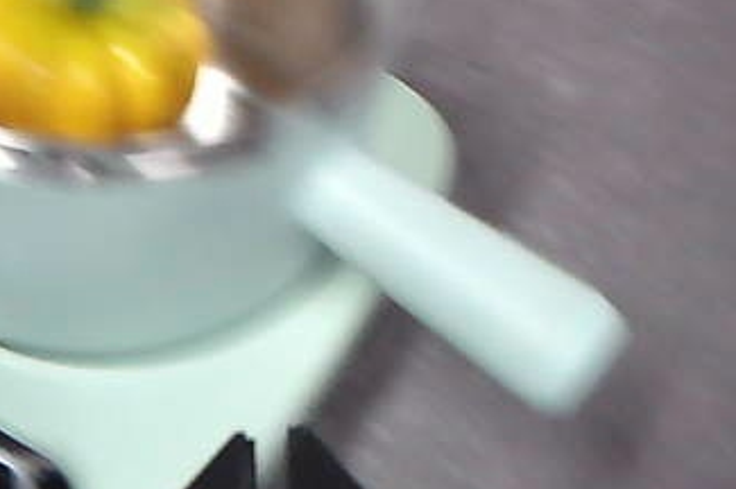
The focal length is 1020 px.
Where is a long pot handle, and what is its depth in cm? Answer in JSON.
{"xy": [533, 324], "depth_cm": 23.4}
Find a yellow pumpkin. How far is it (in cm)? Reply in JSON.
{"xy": [75, 44], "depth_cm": 30.0}
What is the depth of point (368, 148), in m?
0.270
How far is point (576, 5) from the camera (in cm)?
50.2
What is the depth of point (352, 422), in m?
0.348
